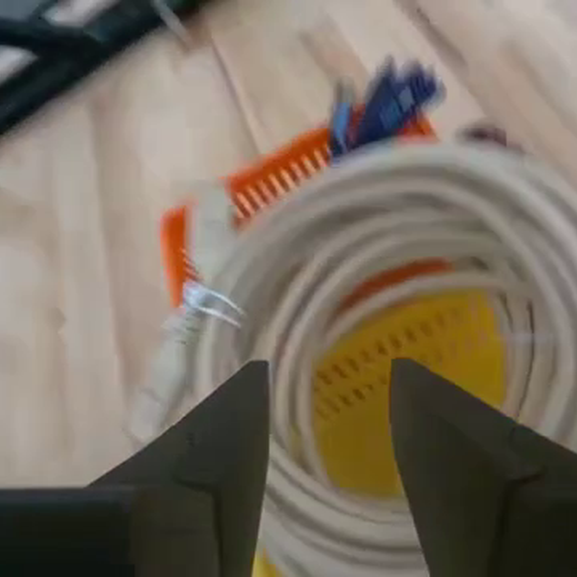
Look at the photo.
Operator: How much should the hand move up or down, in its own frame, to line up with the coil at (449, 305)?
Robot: down by 2.1 cm
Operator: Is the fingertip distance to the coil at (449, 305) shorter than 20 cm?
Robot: yes
